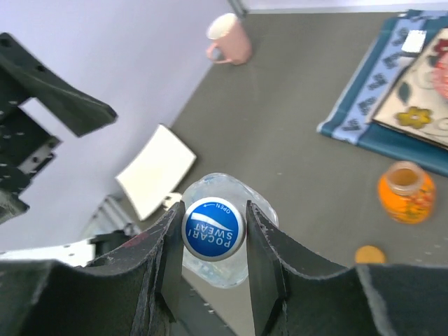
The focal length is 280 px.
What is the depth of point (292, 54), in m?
0.673
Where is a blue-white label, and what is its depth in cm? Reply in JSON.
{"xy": [212, 227], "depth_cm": 12.4}
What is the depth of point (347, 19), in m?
0.628
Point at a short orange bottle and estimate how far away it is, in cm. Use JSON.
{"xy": [407, 189], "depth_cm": 32.4}
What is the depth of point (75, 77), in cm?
66.0
